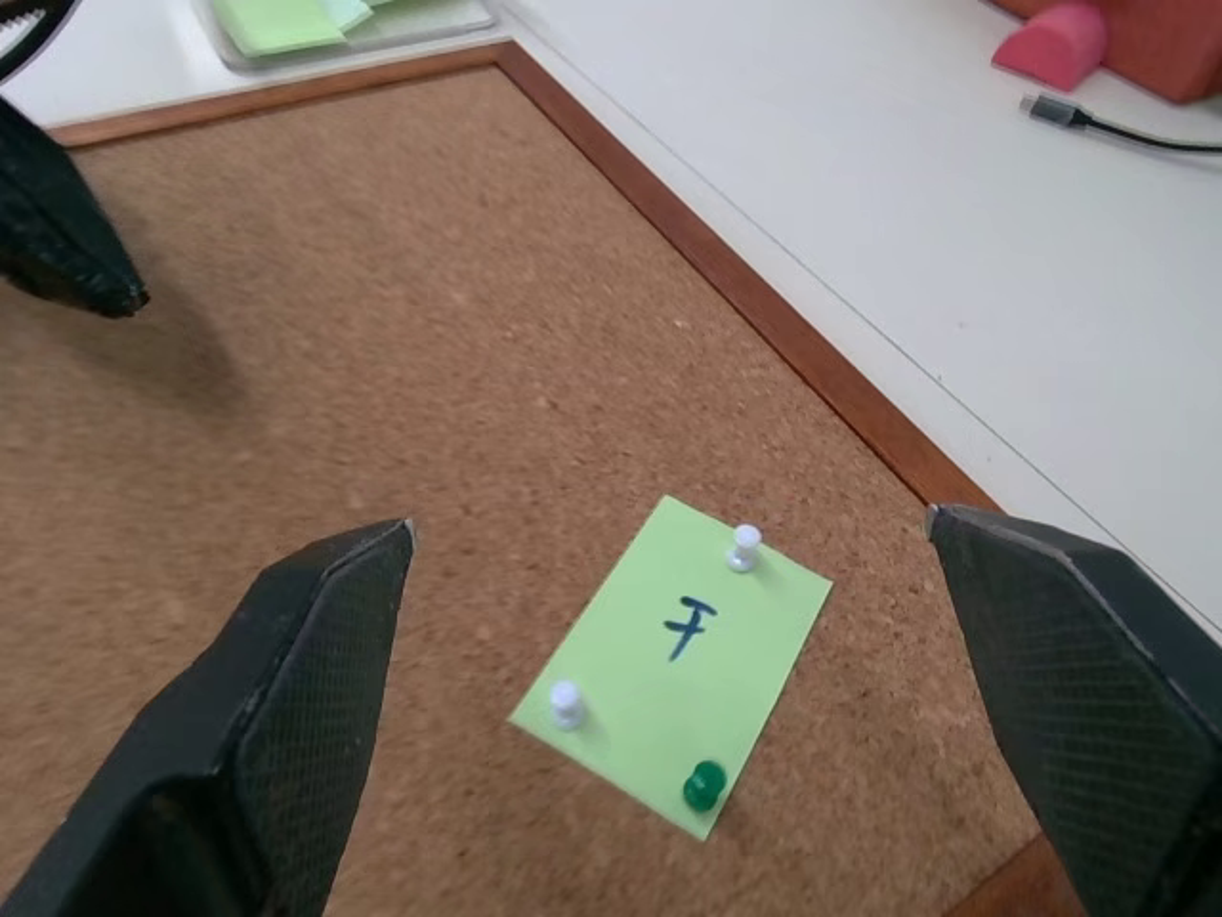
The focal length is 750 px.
Considering only the image's vertical axis, to reach the green note, which way does the white pushpin at (745, 554) need to move?
Answer: down
Assess: is the green note too wide for a finger spread of 8 cm? Answer yes or no.
Answer: No.
If someone slid the white pushpin at (745, 554) over to the green pushpin at (707, 782), would it travel up or down in the frame?
Answer: down
